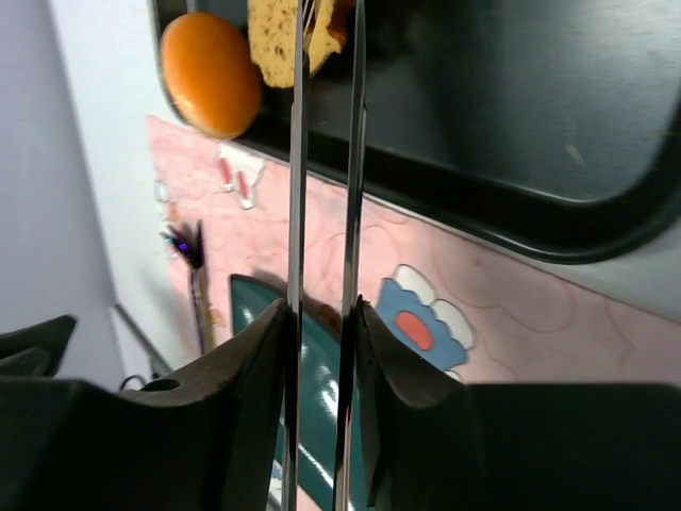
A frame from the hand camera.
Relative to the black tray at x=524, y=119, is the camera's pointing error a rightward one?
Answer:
no
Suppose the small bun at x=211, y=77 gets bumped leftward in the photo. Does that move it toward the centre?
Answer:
no
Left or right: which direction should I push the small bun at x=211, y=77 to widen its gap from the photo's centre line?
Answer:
left
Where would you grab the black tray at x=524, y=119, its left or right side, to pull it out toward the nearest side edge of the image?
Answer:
right
